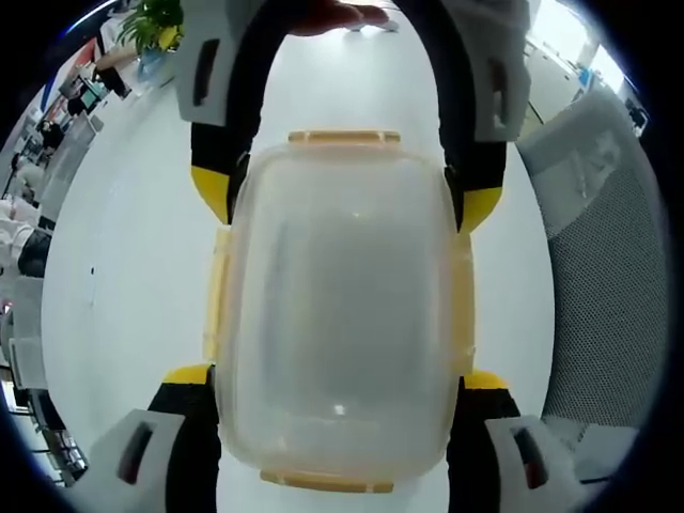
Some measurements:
(1) Is pixel 389,73 farther from the camera than pixel 281,309?
Solution: yes
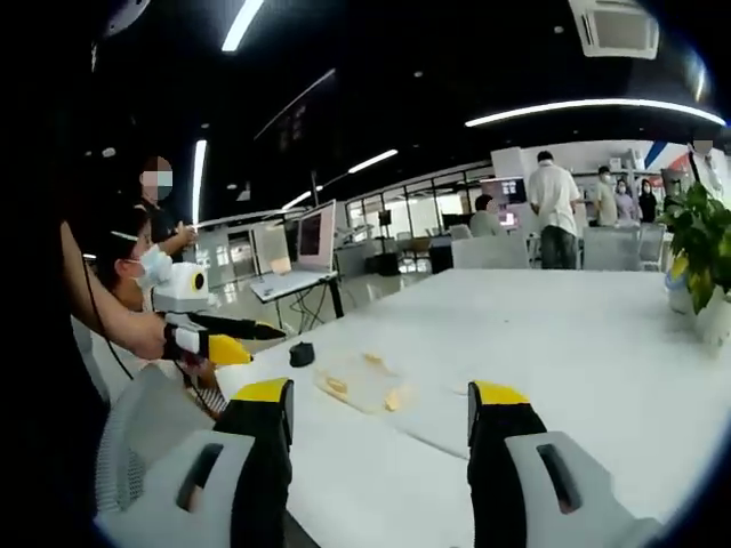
(2) Is pixel 498,170 farther from the camera than pixel 197,176?
Solution: yes
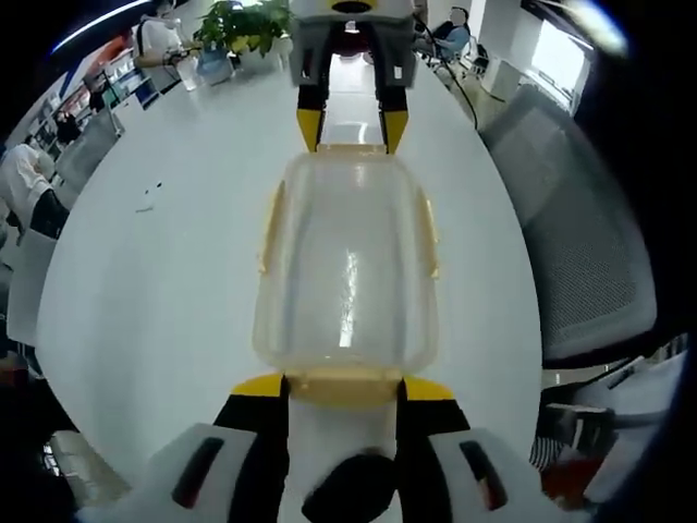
(3) Is pixel 497,130 farther from the camera than pixel 180,384?
Solution: yes
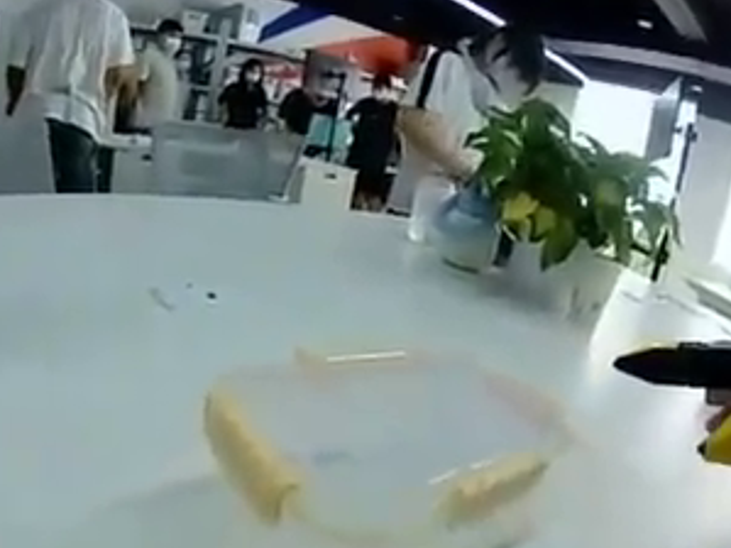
(4) Is pixel 531,333 farther from the camera than pixel 553,111?
Solution: no
